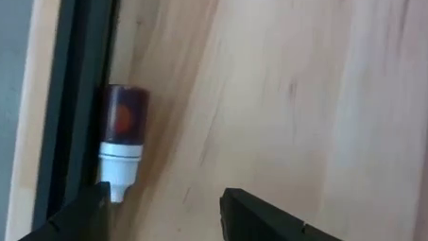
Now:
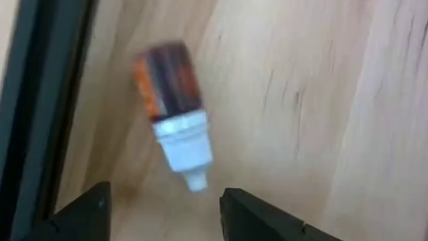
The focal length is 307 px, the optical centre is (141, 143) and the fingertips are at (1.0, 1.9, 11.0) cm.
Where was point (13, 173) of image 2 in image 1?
[61, 167]
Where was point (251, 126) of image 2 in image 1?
[252, 117]
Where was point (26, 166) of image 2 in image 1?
[70, 163]
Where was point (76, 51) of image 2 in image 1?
[102, 68]
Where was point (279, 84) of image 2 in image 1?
[274, 79]
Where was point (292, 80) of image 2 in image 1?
[286, 74]
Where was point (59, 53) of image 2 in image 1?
[90, 70]
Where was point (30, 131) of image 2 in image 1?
[72, 134]
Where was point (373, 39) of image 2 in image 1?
[356, 30]
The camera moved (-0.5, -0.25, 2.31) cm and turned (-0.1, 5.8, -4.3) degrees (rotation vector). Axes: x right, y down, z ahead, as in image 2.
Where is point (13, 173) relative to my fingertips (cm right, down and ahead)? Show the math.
In image 1: (61, 167)
Lens distortion: small
Corrected for the turn = (61, 167) rotated by (0.1, -5.8, 4.3) degrees = (25, 160)
Disparity in y = 160 - 173 = -13 px
Pixels from centre = 160 - 143 = 17 px
Depth = (focal length × move down - pixels from centre × move ahead) / disparity = (307 × (-0.25) - 17 × 2.31) / (-13) = (-76.75 - 39.27) / (-13) = -116.02 / (-13) = 8.9 cm
Right of the camera = (x - centre x) × depth / focal length = (13 - 141) × 8.9 / 307 = -3.7 cm
Down from the camera = (y - centre y) × depth / focal length = (173 - 143) × 8.9 / 307 = 0.9 cm
From the fingertips = (right, down, depth) - fingertips = (-3.7, 0.9, 8.9) - (1.0, 1.9, 11.0) = (-4.7, -1.0, -2.1) cm
Would the fingertips close on that exact spot? maybe
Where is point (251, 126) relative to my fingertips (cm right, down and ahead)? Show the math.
In image 1: (252, 117)
Lens distortion: small
Corrected for the turn = (252, 117) rotated by (0.1, -5.8, 4.3) degrees = (220, 124)
Disparity in x = 220 - 251 = -31 px
Pixels from centre = 220 - 141 = 79 px
Depth = (focal length × move right - pixels from centre × move ahead) / disparity = (307 × (-0.5) - 79 × 2.31) / (-31) = (-153.5 - 182.49) / (-31) = -335.99 / (-31) = 10.8 cm
Right of the camera = (x - centre x) × depth / focal length = (251 - 141) × 10.8 / 307 = 3.9 cm
Down from the camera = (y - centre y) × depth / focal length = (126 - 143) × 10.8 / 307 = -0.6 cm
From the fingertips = (right, down, depth) - fingertips = (3.9, -0.6, 10.8) - (1.0, 1.9, 11.0) = (2.9, -2.5, -0.2) cm
Would the fingertips close on that exact spot? no
